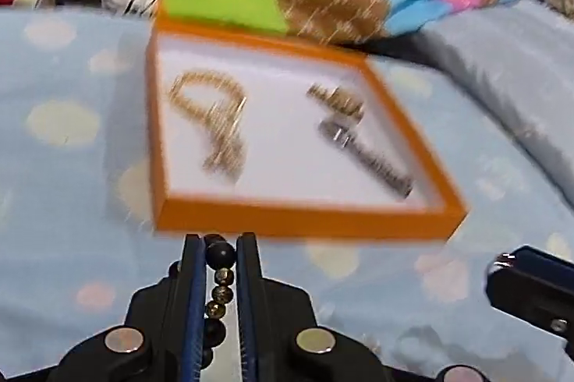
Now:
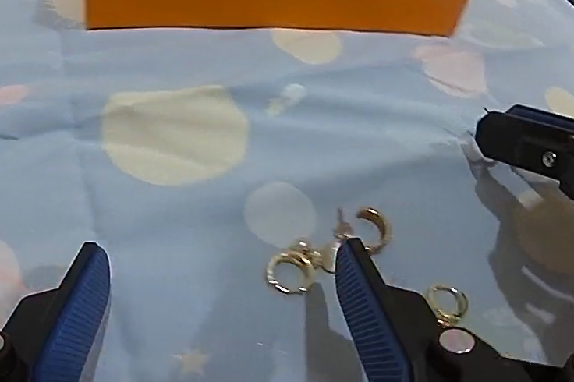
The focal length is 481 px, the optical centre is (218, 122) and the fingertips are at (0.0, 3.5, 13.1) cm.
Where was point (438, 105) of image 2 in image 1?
[430, 315]
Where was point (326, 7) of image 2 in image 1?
[351, 227]
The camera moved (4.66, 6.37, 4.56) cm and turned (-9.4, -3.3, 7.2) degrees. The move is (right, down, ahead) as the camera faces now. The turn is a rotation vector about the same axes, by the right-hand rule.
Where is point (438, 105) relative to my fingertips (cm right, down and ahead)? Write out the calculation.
Match in image 1: (430, 315)
Lens distortion: too large to triangulate
Depth ≈ 20.9 cm
Right of the camera ≈ 10.3 cm
Down from the camera ≈ -0.8 cm
Offset = (right, down, depth) − fingertips = (10.3, -0.8, 20.9) − (0.0, 3.5, 13.1) = (10.3, -4.3, 7.8) cm
Between the fingers? no
